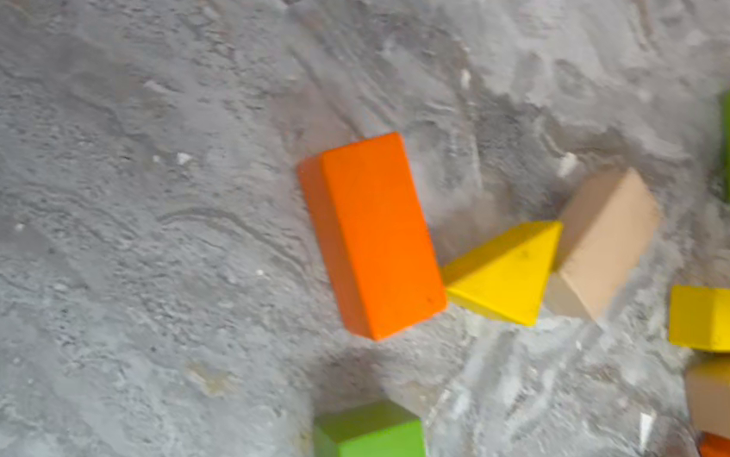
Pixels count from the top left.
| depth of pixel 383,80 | 8.7 inches |
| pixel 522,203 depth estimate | 9.5 inches |
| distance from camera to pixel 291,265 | 8.2 inches |
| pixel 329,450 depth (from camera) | 7.5 inches |
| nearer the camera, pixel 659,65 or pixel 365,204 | Pixel 365,204 |
